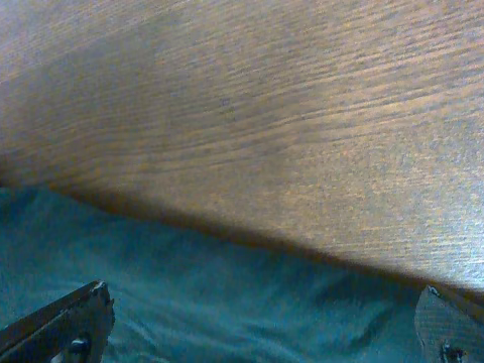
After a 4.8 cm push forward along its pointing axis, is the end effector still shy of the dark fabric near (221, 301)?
Yes
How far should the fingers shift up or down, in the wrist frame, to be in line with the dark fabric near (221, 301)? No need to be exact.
8 cm down
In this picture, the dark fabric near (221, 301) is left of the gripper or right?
Left
